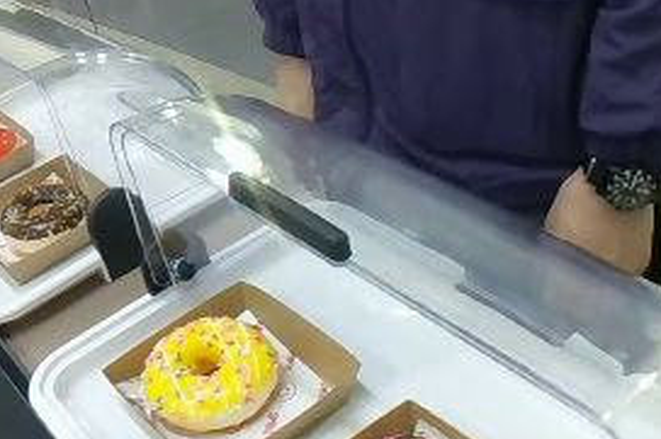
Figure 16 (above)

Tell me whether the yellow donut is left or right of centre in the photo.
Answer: left
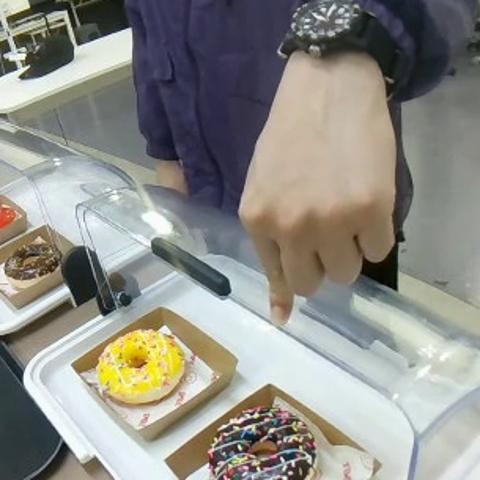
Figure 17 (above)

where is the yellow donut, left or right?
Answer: left
